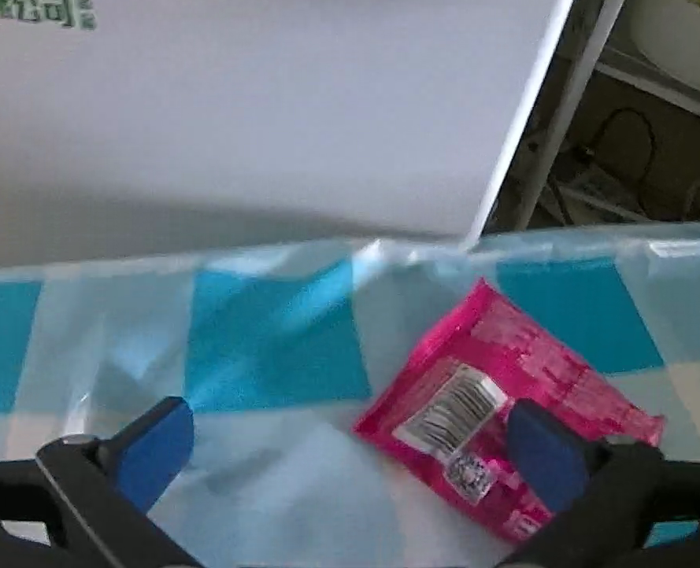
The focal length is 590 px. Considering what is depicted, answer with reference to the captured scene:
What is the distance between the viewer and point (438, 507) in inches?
5.88

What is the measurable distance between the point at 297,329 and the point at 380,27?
3.70 inches

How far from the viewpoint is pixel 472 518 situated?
5.77 inches

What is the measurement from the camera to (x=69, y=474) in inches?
3.25

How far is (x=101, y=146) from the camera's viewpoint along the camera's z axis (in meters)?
0.234

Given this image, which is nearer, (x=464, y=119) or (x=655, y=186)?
(x=464, y=119)

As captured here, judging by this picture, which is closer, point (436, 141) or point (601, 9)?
point (436, 141)

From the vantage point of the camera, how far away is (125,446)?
104mm

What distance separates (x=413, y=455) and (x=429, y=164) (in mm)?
94

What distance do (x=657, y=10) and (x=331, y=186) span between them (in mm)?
356

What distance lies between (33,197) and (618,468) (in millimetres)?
302

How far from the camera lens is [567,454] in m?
0.105

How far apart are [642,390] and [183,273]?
0.529 ft

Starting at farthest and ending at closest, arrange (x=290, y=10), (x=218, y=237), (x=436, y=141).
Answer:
1. (x=218, y=237)
2. (x=436, y=141)
3. (x=290, y=10)

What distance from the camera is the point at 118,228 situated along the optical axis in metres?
0.274

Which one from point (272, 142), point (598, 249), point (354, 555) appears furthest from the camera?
point (598, 249)

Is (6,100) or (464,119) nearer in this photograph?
(464,119)

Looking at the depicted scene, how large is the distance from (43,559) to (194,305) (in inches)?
4.93

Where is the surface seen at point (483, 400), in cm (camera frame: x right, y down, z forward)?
(3.6, 3.2, 15.4)

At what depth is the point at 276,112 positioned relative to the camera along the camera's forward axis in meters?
0.193

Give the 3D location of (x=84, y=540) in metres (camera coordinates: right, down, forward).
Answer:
(-0.036, 0.035, 0.070)

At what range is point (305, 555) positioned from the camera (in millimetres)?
137

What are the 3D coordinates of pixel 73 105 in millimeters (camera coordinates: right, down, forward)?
(-117, -75, 220)
